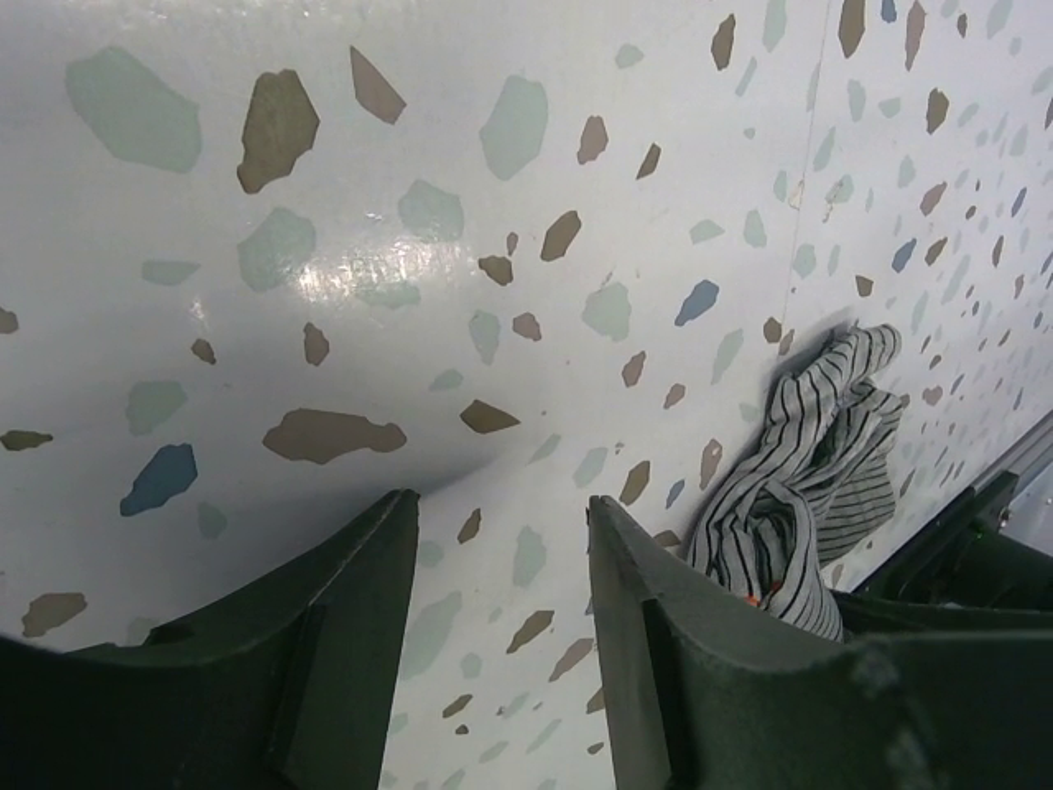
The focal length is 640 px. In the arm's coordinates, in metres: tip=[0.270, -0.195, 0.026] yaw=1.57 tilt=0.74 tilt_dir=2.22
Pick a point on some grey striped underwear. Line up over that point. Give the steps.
Grey striped underwear: pixel (831, 451)
Spot straight below the gripper: (463, 475)
Gap right in the image ≈ 0.164 m
Gap up in the image ≈ -0.040 m (as if seen from straight overhead; perspective puts the point's pixel above the landing spot)
Image right, in the arm's axes = (cos(yaw), sin(yaw)) = (cos(1.57), sin(1.57)) = (0.001, 1.000)
Image up, in the arm's axes = (-sin(yaw), cos(yaw)) = (-1.000, 0.001)
Move = gap right · image right + gap up · image up = 0.164 · (0.001, 1.000) + (-0.040) · (-1.000, 0.001) = (0.040, 0.164) m
Goal = tip + move = (0.270, -0.195) + (0.040, 0.164) = (0.310, -0.031) m
Distance to move = √(0.040² + 0.164²) = 0.169 m
Lined up before moving (within 0.02 m)? 0.169 ≥ 0.02, so no
